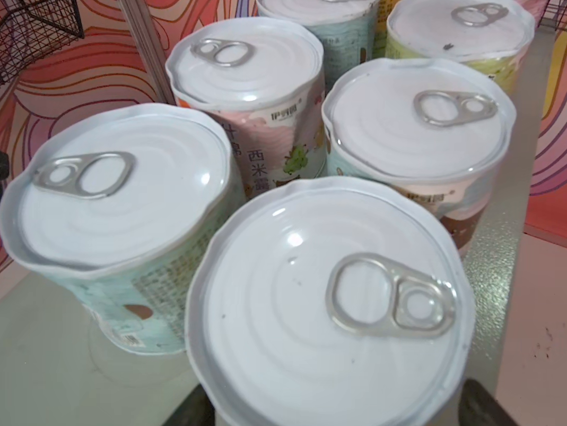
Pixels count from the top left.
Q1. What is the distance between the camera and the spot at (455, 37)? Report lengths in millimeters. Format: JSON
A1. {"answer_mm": 167}

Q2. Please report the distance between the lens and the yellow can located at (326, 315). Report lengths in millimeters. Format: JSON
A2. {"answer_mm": 93}

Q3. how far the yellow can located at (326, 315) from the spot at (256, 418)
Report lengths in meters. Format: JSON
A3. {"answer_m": 0.027}

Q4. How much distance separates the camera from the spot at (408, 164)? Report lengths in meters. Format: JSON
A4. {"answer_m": 0.121}

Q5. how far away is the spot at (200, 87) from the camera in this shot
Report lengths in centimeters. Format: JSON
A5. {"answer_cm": 16.5}

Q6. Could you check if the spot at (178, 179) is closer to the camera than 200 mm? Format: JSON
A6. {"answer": true}

